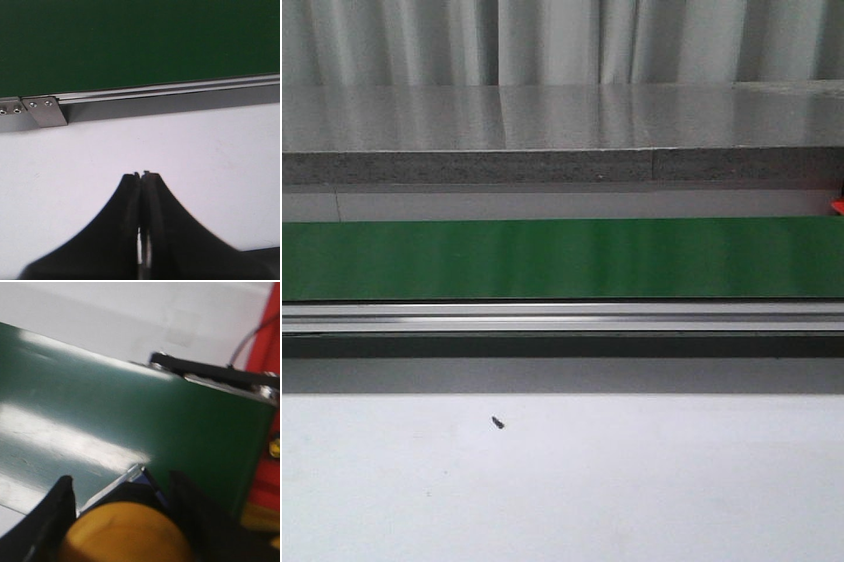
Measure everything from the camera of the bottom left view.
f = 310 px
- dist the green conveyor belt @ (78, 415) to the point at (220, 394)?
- 118 mm
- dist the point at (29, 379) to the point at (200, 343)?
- 185 mm
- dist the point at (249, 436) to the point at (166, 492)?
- 78 mm
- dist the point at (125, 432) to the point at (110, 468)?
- 31 mm
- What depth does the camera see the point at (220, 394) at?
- 254 mm
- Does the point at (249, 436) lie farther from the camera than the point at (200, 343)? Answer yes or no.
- no
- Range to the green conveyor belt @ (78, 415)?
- 255 mm
